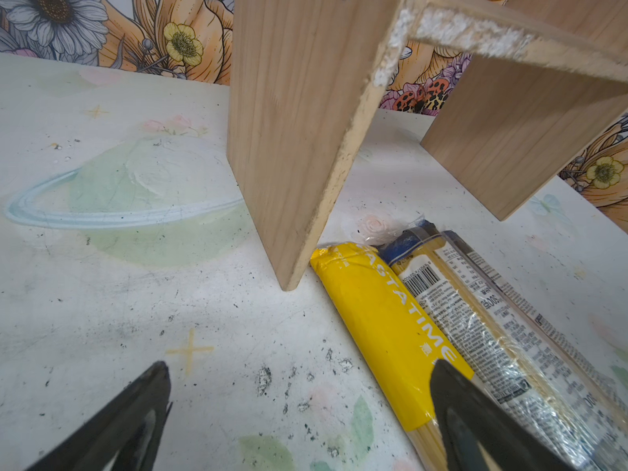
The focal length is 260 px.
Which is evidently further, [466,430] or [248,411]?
[248,411]

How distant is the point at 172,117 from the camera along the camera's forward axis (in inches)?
14.29

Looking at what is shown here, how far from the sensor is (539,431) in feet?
0.686

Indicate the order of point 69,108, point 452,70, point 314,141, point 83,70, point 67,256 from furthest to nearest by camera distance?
point 452,70 → point 83,70 → point 69,108 → point 67,256 → point 314,141

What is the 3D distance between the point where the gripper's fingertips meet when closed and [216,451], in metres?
0.124

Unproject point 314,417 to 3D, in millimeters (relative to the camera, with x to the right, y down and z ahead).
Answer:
(0, 125, 199)

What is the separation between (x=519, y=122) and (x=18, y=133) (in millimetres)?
633

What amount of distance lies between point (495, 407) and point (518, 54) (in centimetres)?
16.9

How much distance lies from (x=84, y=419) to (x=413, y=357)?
228mm

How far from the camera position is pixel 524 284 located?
0.360 metres

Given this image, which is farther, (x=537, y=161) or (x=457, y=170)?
(x=457, y=170)

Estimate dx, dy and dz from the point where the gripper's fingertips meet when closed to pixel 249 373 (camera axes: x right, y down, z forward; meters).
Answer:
(-0.044, 0.050, 0.107)

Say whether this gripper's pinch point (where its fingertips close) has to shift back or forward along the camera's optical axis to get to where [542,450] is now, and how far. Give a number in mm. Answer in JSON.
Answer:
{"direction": "back", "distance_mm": 32}

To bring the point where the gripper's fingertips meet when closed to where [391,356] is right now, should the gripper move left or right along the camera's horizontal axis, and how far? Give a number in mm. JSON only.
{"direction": "right", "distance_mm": 66}

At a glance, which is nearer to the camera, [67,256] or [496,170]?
[67,256]

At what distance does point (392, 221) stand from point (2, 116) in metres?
0.478

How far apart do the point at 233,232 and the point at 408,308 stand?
185 millimetres

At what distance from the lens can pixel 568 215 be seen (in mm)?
525

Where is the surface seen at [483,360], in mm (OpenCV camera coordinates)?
(143, 99, 235)

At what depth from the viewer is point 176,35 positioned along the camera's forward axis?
1.358ft

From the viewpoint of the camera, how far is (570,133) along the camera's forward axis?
35.0 centimetres

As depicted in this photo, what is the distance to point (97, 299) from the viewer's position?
20.0cm

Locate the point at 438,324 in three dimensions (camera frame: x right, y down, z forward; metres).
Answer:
(0.115, 0.077, 0.255)

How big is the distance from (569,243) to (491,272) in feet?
0.868

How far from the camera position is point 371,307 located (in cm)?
23.5

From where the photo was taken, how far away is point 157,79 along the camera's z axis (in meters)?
0.412

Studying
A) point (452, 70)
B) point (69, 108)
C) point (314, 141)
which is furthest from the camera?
point (452, 70)
